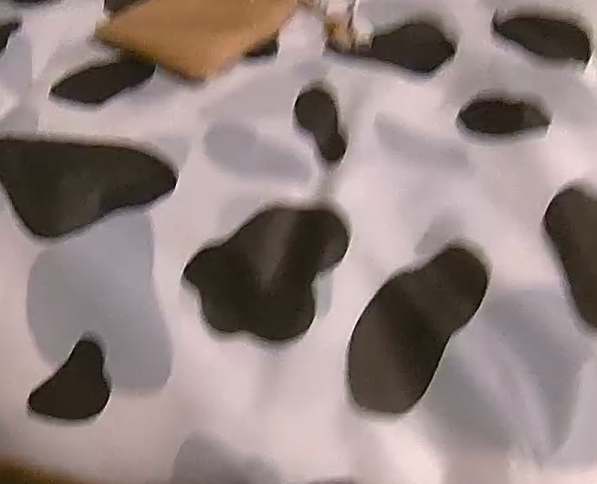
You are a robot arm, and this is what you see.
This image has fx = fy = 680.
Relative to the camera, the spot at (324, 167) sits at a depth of 0.328 m.
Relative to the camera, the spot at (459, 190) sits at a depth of 0.317 m.
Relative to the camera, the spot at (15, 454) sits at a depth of 0.263 m.
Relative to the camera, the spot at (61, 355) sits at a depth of 0.275 m.
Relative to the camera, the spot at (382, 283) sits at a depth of 0.283 m.
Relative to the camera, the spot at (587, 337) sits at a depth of 0.263 m.
